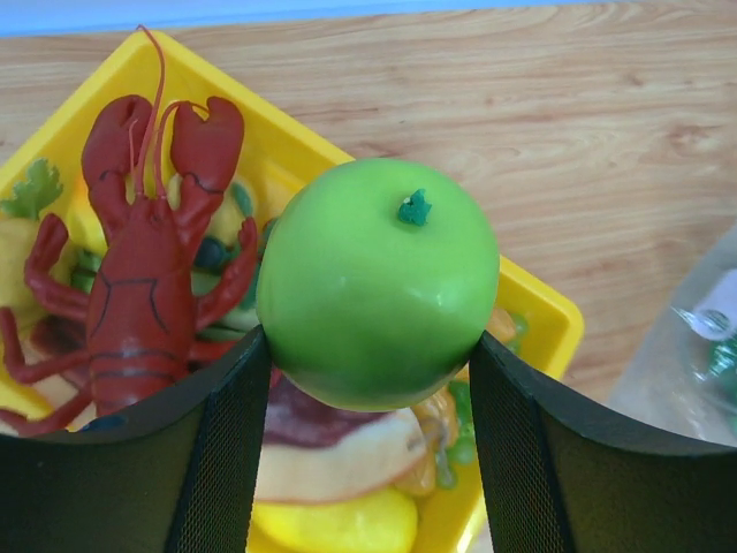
With x growing to the right, is centre_x minus the red lobster's x less than zero? No.
Does hugging the right side of the frame give more or less clearance from the red lobster than hugging the left side? More.
Which of the red lobster or the round green fruit near (380, 275) would a ball rolled straight from the camera at constant speed take longer to hit, if aimed at each in turn? The red lobster.
If the camera were focused on the round green fruit near (380, 275), would switching to the red lobster mean focusing farther away? Yes.
